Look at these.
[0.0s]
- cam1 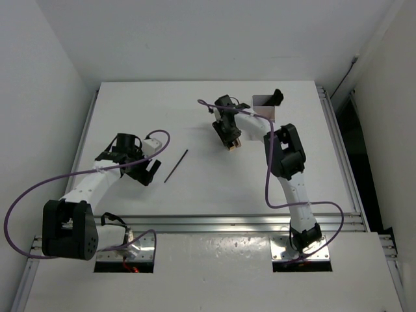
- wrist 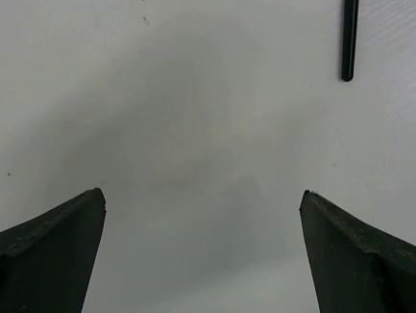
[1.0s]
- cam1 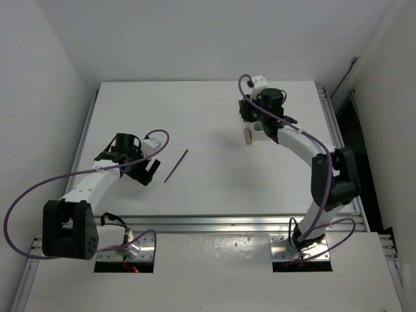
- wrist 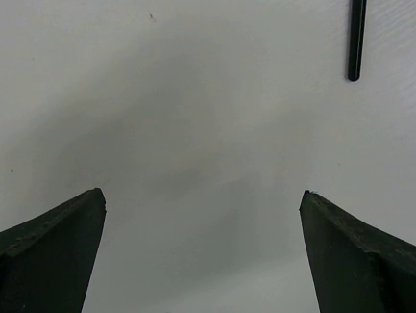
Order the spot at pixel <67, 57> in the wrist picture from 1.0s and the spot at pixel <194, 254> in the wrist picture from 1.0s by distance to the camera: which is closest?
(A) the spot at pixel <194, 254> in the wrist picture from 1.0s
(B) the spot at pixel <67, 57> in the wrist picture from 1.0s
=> B
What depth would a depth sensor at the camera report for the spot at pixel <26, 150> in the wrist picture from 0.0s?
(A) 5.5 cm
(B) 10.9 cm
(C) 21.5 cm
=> C
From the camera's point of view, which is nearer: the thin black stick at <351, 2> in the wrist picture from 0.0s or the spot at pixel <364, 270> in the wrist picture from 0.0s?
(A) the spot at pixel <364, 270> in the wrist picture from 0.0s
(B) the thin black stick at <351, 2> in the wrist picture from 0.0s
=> A
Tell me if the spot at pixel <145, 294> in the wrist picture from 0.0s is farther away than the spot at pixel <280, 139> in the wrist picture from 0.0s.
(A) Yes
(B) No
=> A
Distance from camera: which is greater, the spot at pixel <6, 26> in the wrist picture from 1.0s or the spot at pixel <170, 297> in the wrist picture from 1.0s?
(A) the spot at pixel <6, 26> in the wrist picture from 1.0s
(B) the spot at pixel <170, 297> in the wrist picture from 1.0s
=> B
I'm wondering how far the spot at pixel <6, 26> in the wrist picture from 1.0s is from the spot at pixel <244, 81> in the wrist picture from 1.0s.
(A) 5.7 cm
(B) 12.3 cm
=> B
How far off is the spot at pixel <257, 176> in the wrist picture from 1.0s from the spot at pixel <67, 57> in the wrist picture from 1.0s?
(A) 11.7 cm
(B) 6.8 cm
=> A
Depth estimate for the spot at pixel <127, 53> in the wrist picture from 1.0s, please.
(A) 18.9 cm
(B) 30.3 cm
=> A
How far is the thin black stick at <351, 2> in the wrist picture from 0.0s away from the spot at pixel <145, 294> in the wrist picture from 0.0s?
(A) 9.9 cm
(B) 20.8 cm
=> B
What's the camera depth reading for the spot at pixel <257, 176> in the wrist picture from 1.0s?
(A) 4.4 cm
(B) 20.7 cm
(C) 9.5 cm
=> B
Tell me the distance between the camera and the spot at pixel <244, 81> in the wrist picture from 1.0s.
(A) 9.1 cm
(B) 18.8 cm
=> B
